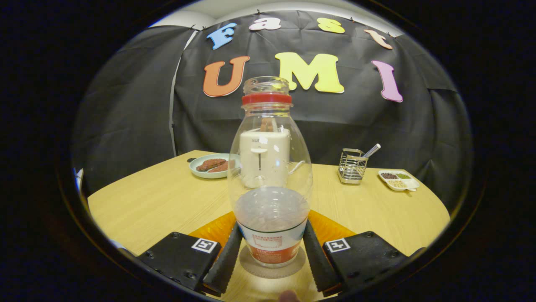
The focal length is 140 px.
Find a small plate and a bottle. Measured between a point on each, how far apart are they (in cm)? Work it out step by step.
Small plate: at (198, 162), depth ≈ 47.7 cm
Bottle: at (270, 171), depth ≈ 8.5 cm
Difference in the image plane ≈ 28.5 cm
Depth difference = 47.7 - 8.5 = 39.2 cm
Total distance = sqrt(difference in the image plane^2 + depth difference^2) = sqrt(28.5^2 + 39.2^2) = 48.5 cm
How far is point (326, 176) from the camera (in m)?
0.37
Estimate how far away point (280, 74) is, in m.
0.57
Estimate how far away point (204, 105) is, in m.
0.72
